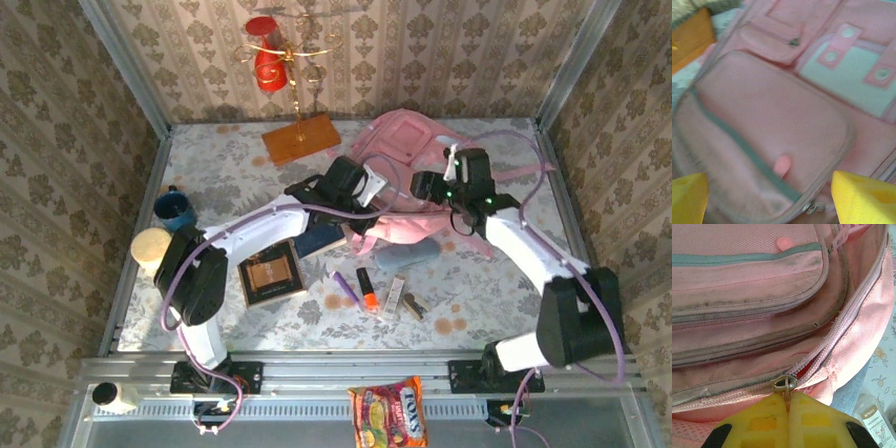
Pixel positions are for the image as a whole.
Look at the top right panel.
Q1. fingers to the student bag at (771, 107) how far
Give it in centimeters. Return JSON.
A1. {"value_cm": 12.6}

